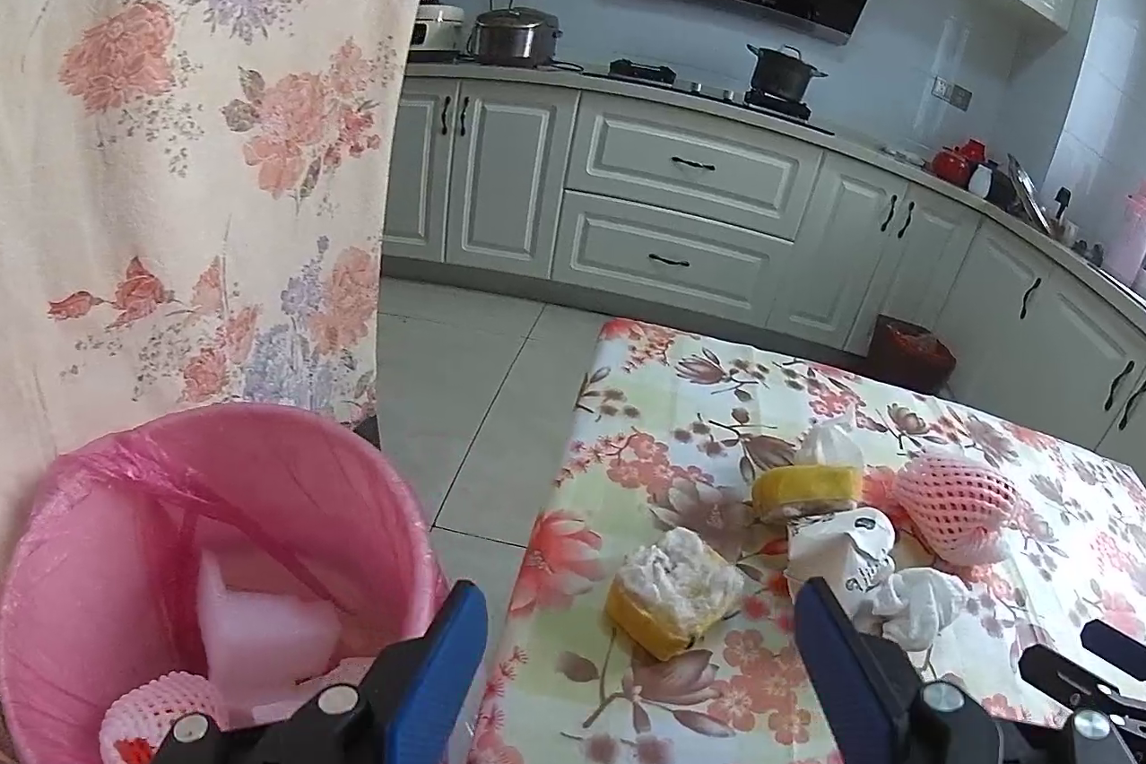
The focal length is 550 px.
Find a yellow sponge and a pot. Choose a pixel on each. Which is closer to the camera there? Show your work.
Yellow sponge: at (795, 490), depth ≈ 32.8 cm
Pot: at (516, 37), depth ≈ 134.0 cm
Compare the depths: 32.8 < 134.0
Closer: yellow sponge
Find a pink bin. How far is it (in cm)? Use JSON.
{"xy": [302, 510], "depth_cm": 28.7}
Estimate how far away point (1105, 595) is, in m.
0.372
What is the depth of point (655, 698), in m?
0.259
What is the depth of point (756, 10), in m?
1.513
